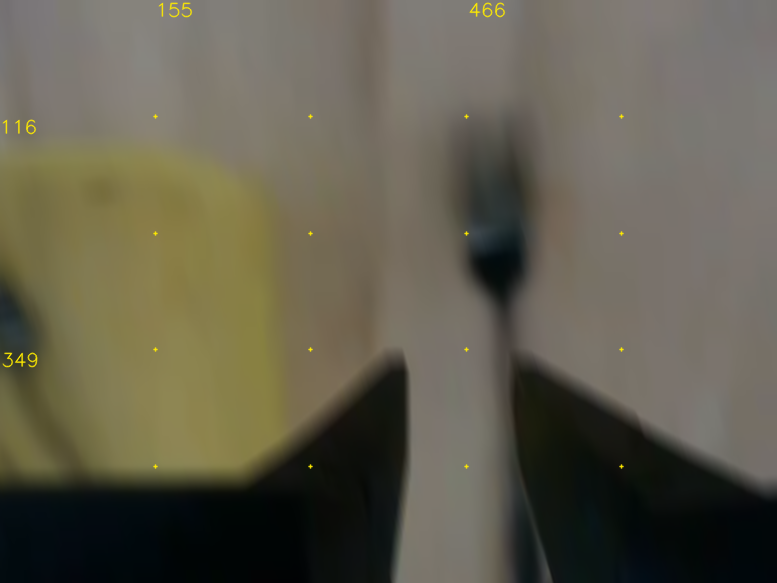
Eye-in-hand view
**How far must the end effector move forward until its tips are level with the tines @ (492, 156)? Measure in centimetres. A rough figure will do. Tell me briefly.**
10 centimetres along the approach axis.

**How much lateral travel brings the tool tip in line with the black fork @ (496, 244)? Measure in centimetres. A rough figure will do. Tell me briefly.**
Looks like 2 centimetres right.

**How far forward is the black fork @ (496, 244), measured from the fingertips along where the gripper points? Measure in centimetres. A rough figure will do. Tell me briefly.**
Something like 10 centimetres.

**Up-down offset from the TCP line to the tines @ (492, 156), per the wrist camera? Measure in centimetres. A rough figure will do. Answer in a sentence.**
The tines @ (492, 156) are 4 centimetres up.

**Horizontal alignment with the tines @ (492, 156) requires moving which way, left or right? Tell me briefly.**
Right!

